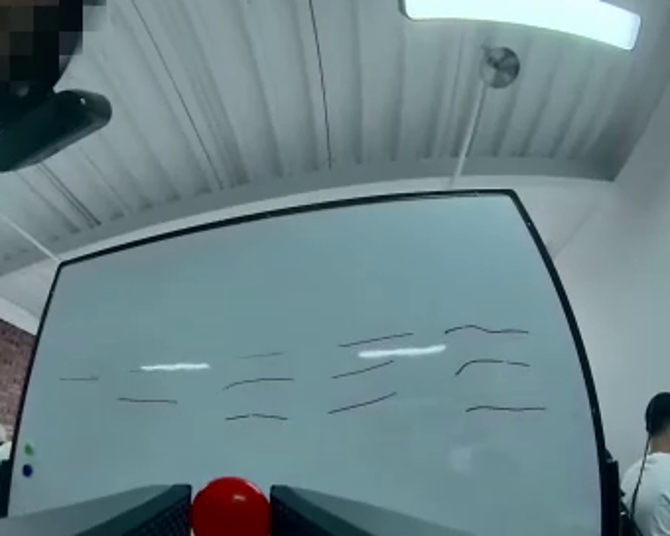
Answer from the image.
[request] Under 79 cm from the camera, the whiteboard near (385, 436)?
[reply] Yep.
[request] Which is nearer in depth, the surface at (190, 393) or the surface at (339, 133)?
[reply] The surface at (190, 393).
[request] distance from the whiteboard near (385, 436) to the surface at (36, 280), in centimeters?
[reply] Approx. 344.1 cm.
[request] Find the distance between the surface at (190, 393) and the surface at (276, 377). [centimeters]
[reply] Approx. 16.3 cm.
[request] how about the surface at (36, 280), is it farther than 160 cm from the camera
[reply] Yep.
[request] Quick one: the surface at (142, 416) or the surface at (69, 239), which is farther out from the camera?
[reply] The surface at (69, 239).
